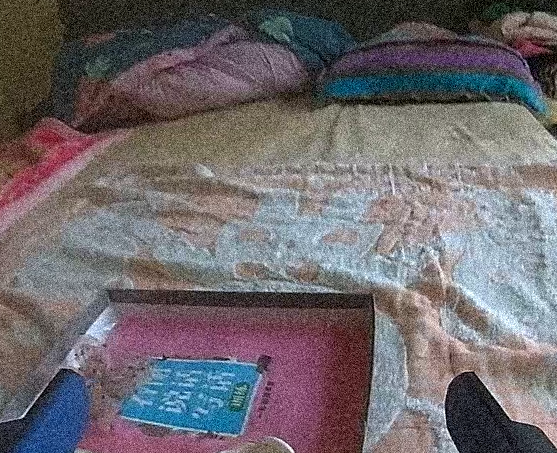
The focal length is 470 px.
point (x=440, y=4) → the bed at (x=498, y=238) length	160.9 centimeters.
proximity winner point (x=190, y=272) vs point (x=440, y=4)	Point (x=190, y=272).
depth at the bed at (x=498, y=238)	55.3 centimeters.
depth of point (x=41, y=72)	248.8 centimeters.
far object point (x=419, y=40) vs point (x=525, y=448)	Point (x=419, y=40).
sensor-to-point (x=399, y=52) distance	119.1 centimeters.
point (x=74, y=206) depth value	85.1 centimeters.
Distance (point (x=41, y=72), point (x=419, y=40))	228.2 centimeters.
